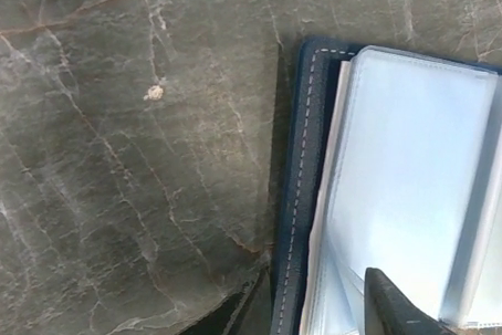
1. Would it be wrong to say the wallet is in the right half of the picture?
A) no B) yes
A
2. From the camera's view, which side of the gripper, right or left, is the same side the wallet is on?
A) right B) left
A
